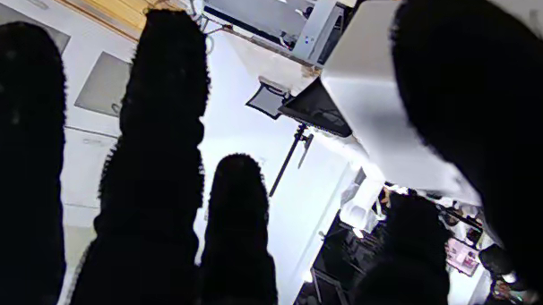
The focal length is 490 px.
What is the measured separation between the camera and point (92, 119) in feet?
3.168

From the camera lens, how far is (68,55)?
32.17 inches

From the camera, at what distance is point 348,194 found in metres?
2.535

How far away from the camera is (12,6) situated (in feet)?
2.143

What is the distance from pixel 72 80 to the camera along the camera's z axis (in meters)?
0.857

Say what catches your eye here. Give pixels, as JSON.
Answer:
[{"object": "white lid", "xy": [385, 128]}]
